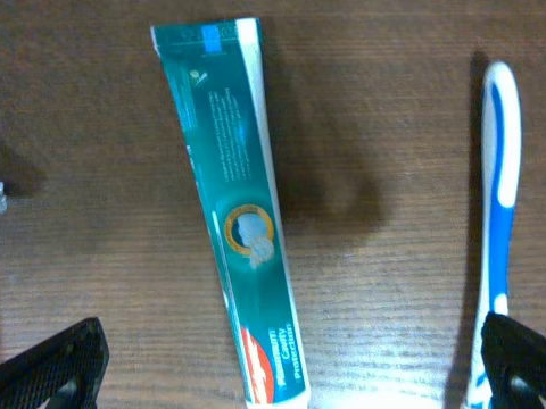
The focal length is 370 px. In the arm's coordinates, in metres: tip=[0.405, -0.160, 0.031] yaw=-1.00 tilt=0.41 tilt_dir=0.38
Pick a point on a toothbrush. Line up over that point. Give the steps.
Toothbrush: at (499, 109)
Where the gripper would land: (277, 313)
Gap right in the image ≈ 0.076 m
Gap up in the image ≈ 0.066 m
Image right, in the arm's axes = (cos(yaw), sin(yaw)) = (cos(-1.00), sin(-1.00)) = (0.540, -0.841)
Image up, in the arm's axes = (-sin(yaw), cos(yaw)) = (0.841, 0.540)
Move = gap right × image right + gap up × image up = 0.076 × (0.540, -0.841) + 0.066 × (0.841, 0.540) = (0.097, -0.028) m
Goal = tip + move = (0.405, -0.160) + (0.097, -0.028) = (0.502, -0.188) m
Distance to move = √(0.097² + (-0.028)²) = 0.101 m
Lined up already (within 0.02 m)? 0.101 ≥ 0.02, so no
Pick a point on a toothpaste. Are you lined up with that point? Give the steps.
Toothpaste: at (209, 52)
Where the gripper would land: (277, 313)
Gap right in the image ≈ -0.022 m
Gap up in the image ≈ 0.083 m
Image right, in the arm's axes = (cos(yaw), sin(yaw)) = (cos(-1.00), sin(-1.00)) = (0.540, -0.841)
Image up, in the arm's axes = (-sin(yaw), cos(yaw)) = (0.841, 0.540)
Move = gap right × image right + gap up × image up = -0.022 × (0.540, -0.841) + 0.083 × (0.841, 0.540) = (0.058, 0.063) m
Goal = tip + move = (0.405, -0.160) + (0.058, 0.063) = (0.463, -0.097) m
Distance to move = √(0.058² + 0.063²) = 0.086 m
Lined up (within 0.02 m)? 0.086 ≥ 0.02, so no
